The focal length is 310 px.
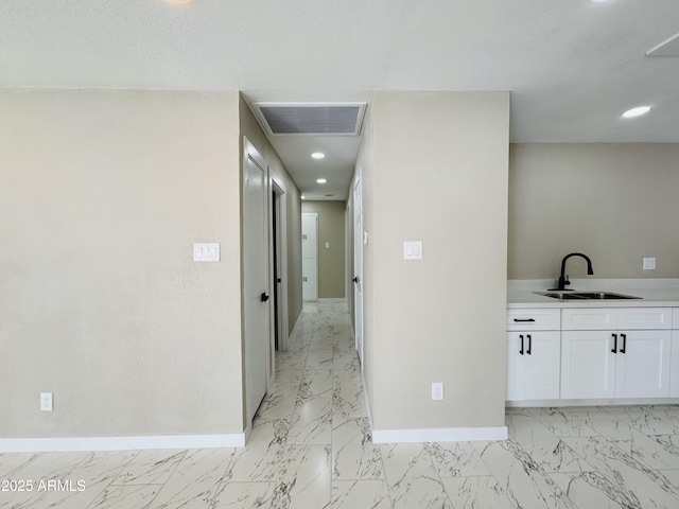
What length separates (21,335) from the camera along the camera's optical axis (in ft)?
6.41

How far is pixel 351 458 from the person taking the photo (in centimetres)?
191

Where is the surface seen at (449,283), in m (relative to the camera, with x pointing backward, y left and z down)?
(-2.04, -0.73, 0.19)

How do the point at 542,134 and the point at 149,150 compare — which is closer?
the point at 149,150

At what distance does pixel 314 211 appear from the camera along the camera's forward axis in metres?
6.87

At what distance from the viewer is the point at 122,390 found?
6.50ft

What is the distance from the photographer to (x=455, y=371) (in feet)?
6.75

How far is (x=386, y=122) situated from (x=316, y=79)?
508 millimetres

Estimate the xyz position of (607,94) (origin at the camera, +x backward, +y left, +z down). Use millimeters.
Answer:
(-2062, -1792, -1068)

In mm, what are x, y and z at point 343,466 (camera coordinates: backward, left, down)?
(-1847, -22, 1268)

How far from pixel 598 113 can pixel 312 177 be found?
10.4 feet

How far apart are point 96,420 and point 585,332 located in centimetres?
348

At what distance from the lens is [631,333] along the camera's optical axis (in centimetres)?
234

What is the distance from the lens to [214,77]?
6.00 ft

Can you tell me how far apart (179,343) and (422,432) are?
171 centimetres

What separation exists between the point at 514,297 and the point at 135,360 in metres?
2.84

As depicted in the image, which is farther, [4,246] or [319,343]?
[319,343]

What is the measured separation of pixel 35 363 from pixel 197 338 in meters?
1.02

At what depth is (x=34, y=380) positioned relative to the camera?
1.96m

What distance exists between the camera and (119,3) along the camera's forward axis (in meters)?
1.27

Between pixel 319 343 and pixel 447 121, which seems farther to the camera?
pixel 319 343

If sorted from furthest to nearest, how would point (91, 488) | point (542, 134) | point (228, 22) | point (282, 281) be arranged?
point (282, 281), point (542, 134), point (91, 488), point (228, 22)

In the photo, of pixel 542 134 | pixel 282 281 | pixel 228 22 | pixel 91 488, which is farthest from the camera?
pixel 282 281
